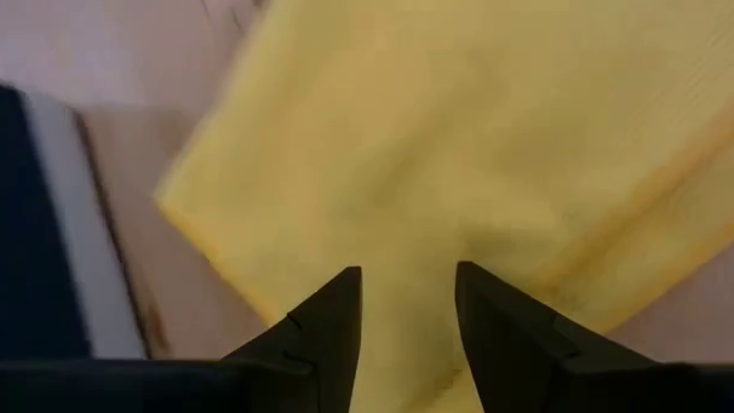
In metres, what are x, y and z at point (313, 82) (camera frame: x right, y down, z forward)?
(-0.020, -0.046, 0.148)

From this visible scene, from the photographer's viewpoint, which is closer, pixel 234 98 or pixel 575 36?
pixel 575 36

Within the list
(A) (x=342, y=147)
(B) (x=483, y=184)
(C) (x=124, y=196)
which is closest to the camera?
(B) (x=483, y=184)

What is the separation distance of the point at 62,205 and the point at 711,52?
261 millimetres

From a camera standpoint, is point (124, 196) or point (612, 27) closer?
point (612, 27)

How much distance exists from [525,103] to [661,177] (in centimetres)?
4.1

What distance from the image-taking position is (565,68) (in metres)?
0.11

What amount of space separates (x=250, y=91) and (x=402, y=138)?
0.223 feet

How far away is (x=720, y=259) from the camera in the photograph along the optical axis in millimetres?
91

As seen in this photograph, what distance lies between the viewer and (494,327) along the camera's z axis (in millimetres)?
80

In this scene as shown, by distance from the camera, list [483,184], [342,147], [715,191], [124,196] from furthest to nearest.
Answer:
[124,196]
[342,147]
[483,184]
[715,191]

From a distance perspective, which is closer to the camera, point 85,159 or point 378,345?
point 378,345

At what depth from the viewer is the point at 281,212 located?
0.515 ft

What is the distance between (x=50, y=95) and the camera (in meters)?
0.24

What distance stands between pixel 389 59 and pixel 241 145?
6.9cm

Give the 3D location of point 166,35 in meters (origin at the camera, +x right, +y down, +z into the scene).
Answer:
(-0.093, -0.080, 0.186)

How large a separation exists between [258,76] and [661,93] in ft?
0.44

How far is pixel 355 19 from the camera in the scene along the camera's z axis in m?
0.14

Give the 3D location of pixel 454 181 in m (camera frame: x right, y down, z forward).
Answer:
(0.029, -0.008, 0.127)

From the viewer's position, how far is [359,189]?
14.1 cm

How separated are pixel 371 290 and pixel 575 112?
8.6cm

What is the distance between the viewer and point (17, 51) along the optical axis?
0.852 feet

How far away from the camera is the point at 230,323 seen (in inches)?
6.66
